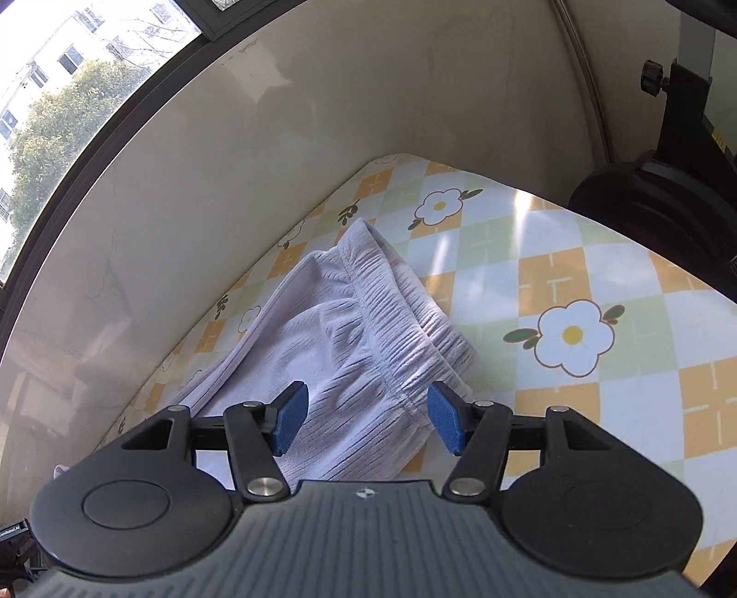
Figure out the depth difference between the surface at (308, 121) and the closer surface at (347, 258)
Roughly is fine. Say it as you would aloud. sixteen centimetres
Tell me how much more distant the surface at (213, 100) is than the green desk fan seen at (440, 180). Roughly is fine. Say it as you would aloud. green desk fan not visible
